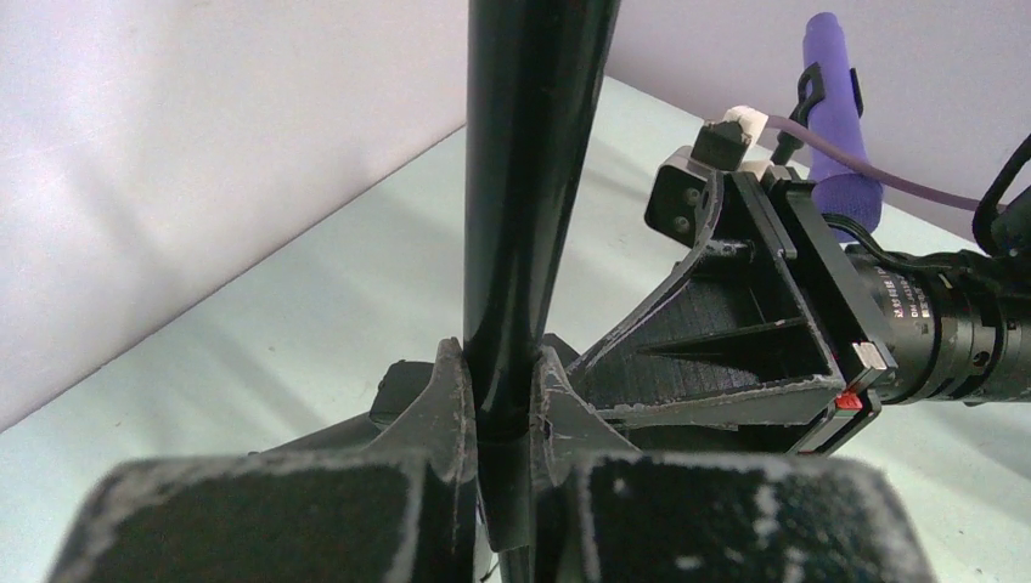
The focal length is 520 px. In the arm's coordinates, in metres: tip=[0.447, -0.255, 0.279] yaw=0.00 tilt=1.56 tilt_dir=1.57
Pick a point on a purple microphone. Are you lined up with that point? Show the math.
Purple microphone: pixel (846, 193)
Spot straight below the gripper: (489, 564)
Error right in the image ≈ 0.233 m
Error up in the image ≈ 0.195 m
Image right, in the arm's axes = (cos(yaw), sin(yaw)) = (cos(0.00), sin(0.00)) = (1.000, 0.000)
Image up, in the arm's axes = (-sin(yaw), cos(yaw)) = (0.000, 1.000)
Move = error right × image right + error up × image up = 0.233 × (1.000, 0.000) + 0.195 × (0.000, 1.000) = (0.233, 0.195) m
New position = tip + move = (0.447, -0.255) + (0.233, 0.195) = (0.680, -0.060) m
Length of the move = √(0.233² + 0.195²) = 0.304 m
Lined up (within 0.02 m)? 0.304 ≥ 0.02, so no
